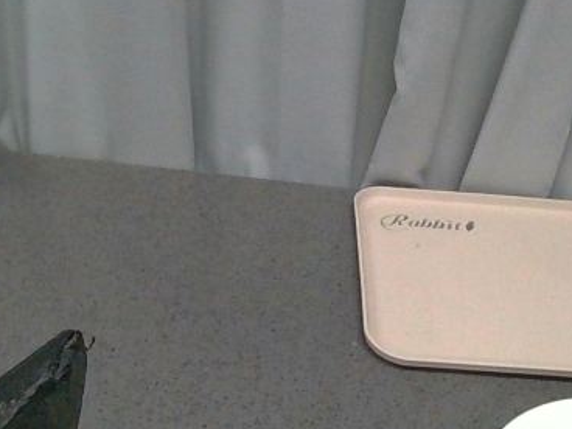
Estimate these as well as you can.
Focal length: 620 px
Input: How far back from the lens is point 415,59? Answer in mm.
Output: 609 mm or so.
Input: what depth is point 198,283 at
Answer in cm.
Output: 55.2 cm, roughly.
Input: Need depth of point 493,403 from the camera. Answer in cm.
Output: Estimated at 45.0 cm.
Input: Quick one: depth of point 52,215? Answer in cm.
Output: It's 63.7 cm away.
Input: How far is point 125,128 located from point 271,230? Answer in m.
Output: About 0.223 m apart.
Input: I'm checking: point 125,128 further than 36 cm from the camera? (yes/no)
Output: yes
